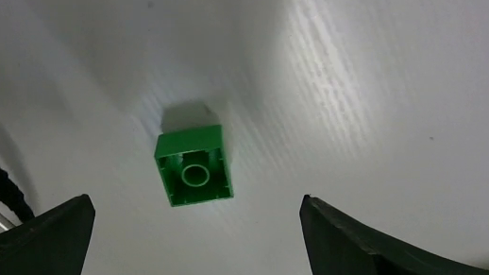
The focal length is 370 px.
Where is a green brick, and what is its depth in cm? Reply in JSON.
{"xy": [191, 156], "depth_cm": 17.3}
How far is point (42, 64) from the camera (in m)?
0.164
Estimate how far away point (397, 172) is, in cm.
19.9
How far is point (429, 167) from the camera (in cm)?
19.8
